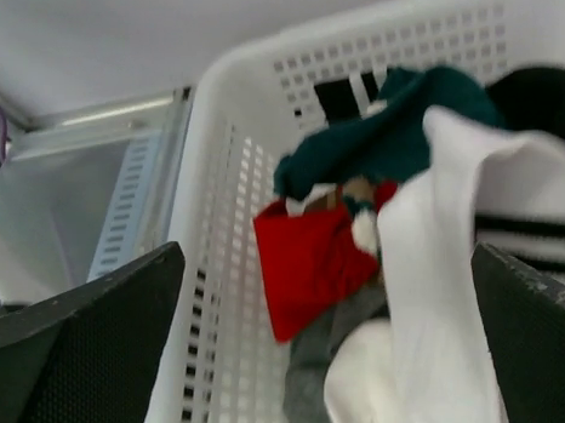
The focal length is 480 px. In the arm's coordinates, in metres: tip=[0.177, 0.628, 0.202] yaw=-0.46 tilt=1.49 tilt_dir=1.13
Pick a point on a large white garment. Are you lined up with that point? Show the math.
Large white garment: pixel (530, 176)
Where the gripper would land if lowered straight down: (384, 352)
Error right in the picture ≈ 0.072 m
Error up in the picture ≈ 0.039 m
Picture right, in the arm's axes = (cos(yaw), sin(yaw)) = (cos(-0.46), sin(-0.46)) = (0.896, -0.444)
Picture up, in the arm's axes = (-sin(yaw), cos(yaw)) = (0.444, 0.896)
Move = error right · picture right + error up · picture up = 0.072 · (0.896, -0.444) + 0.039 · (0.444, 0.896) = (0.082, 0.003) m
Target = tip + move = (0.177, 0.628) + (0.082, 0.003) = (0.259, 0.631) m
Length of the move = √(0.082² + 0.003²) = 0.082 m
Lined up (within 0.02 m)? 0.082 ≥ 0.02, so no
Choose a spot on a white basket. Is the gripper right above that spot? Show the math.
White basket: pixel (215, 419)
Where the gripper would land if lowered straight down: (384, 352)
Error right in the picture ≈ -0.090 m
Error up in the picture ≈ -0.027 m
Picture right, in the arm's axes = (cos(yaw), sin(yaw)) = (cos(-0.46), sin(-0.46)) = (0.896, -0.444)
Picture up, in the arm's axes = (-sin(yaw), cos(yaw)) = (0.444, 0.896)
Move = error right · picture right + error up · picture up = -0.090 · (0.896, -0.444) + (-0.027) · (0.444, 0.896) = (-0.093, 0.016) m
Target = tip + move = (0.177, 0.628) + (-0.093, 0.016) = (0.084, 0.644) m
Length of the move = √((-0.093)² + 0.016²) = 0.094 m
Lined up (within 0.02 m)? 0.094 ≥ 0.02, so no
